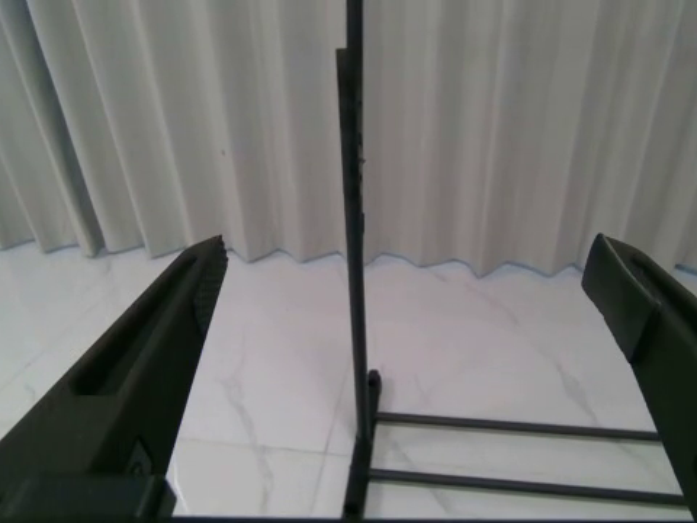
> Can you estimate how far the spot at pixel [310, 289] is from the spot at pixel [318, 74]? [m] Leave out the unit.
0.62
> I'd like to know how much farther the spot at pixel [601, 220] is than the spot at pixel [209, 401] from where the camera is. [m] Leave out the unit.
0.33
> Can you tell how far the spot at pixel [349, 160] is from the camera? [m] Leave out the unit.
0.62
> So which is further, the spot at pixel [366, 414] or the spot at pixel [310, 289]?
spot at pixel [310, 289]
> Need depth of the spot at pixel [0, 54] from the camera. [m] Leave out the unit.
1.40
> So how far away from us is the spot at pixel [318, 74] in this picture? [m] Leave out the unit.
1.33
